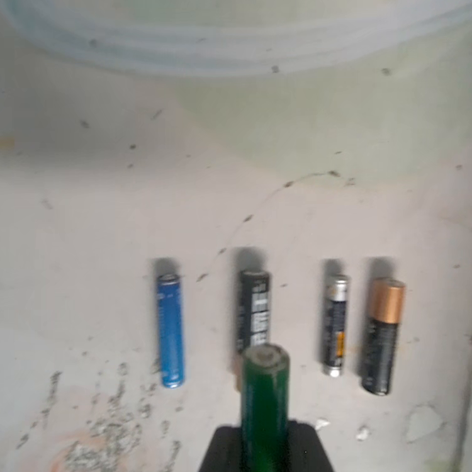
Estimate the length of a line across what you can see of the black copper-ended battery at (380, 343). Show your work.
Real span ~ 5.0 cm
Edge pixels: (373, 392), (390, 278)
Span in the image = sqrt((390 - 373)**2 + (392 - 278)**2) = 115 px
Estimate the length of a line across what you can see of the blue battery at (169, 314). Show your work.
Real span ~ 4.5 cm
Edge pixels: (168, 273), (173, 387)
Span in the image = sqrt((173 - 168)**2 + (387 - 273)**2) = 114 px
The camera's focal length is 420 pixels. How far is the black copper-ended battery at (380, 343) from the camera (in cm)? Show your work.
Distance from the camera = focal length * real span / span in the image = 420 * 5.0 / 115 = 18.3 cm
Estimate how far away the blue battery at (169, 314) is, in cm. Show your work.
Distance from the camera = focal length * real span / span in the image = 420 * 4.5 / 114 = 16.6 cm
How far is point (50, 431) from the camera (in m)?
0.18
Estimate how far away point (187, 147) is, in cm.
17.8
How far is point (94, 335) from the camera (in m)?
0.18
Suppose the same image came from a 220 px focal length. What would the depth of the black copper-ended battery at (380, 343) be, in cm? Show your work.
Distance from the camera = focal length * real span / span in the image = 220 * 5.0 / 115 = 9.6 cm
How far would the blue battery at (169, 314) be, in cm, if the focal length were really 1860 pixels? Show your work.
Distance from the camera = focal length * real span / span in the image = 1860 * 4.5 / 114 = 73.4 cm
